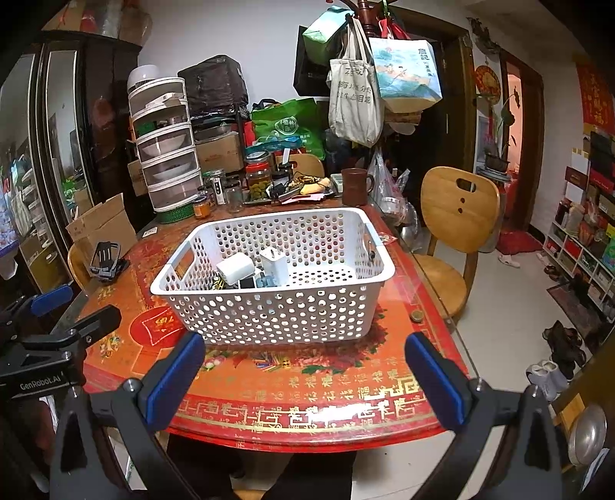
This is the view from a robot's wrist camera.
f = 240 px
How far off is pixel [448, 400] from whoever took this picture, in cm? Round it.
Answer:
That's 7 cm.
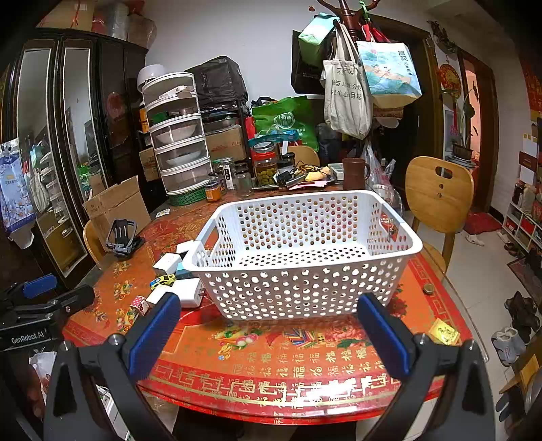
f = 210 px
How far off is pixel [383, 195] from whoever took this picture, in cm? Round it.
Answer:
That's 90 cm.
